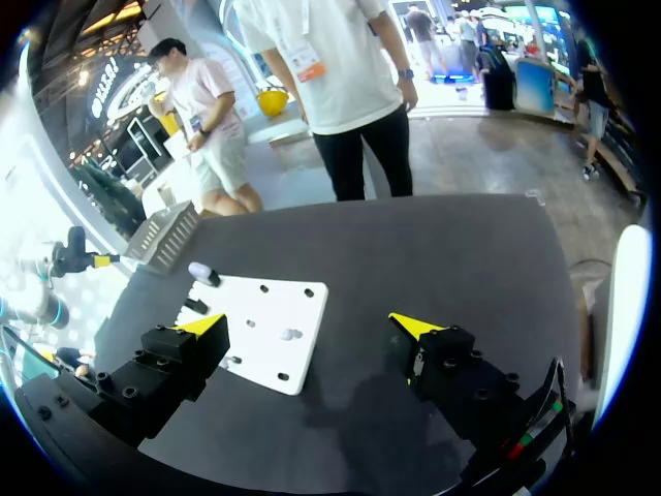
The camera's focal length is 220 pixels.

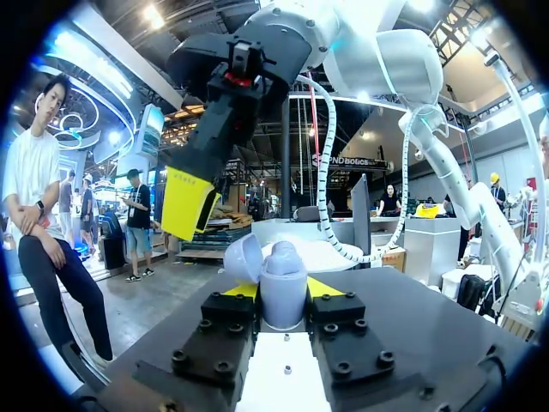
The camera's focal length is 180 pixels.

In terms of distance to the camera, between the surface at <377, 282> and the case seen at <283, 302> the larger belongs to the surface at <377, 282>.
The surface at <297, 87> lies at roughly 108.9 in from the camera.
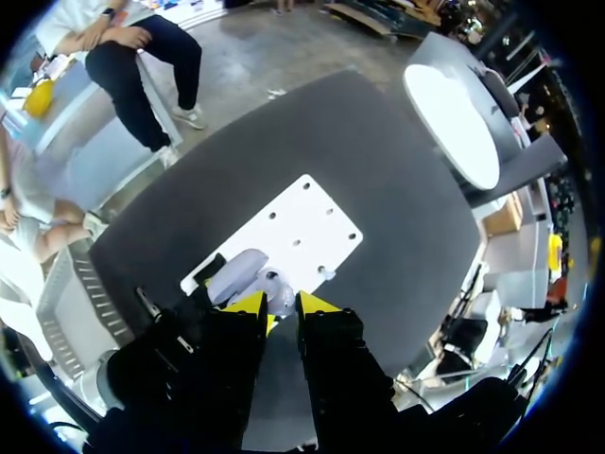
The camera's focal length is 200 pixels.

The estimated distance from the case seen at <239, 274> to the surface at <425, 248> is 16.1 in.
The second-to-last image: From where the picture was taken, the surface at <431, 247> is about 57.9 in away.
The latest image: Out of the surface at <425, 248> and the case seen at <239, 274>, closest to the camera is the case seen at <239, 274>.
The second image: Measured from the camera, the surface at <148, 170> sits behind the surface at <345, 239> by 57.8 in.
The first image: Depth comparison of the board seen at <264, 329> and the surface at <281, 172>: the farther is the surface at <281, 172>.
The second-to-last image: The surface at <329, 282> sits 20.6 in from the camera.
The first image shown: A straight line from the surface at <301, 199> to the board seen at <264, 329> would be 58.6 in long.
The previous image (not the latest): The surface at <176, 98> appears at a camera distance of 113.4 in.
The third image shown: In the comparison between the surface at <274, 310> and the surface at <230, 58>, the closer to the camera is the surface at <274, 310>.
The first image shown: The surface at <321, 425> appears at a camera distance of 7.1 in.
